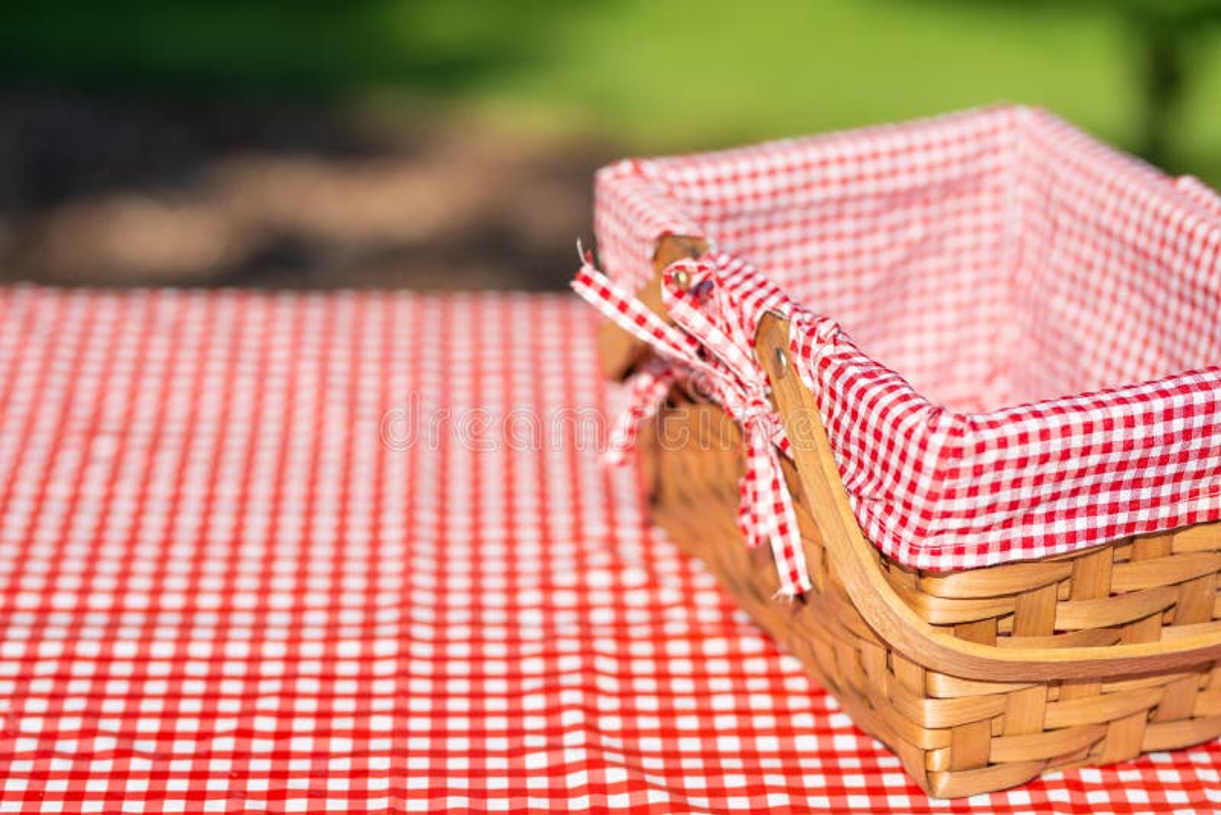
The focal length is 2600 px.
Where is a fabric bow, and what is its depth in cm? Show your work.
Pixel: (716, 377)
Endpoints: (588, 255), (808, 588)
Span in pixels = √((808 − 588)² + (588 − 255)²) = 399 px
Real span ≈ 14.0 cm
Distance from the camera = focal length × real span / span in pixels = 2600 × 14.0 / 399 = 91.2 cm
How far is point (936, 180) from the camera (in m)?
1.064
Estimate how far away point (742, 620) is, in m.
0.983
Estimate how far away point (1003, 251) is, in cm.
109.4
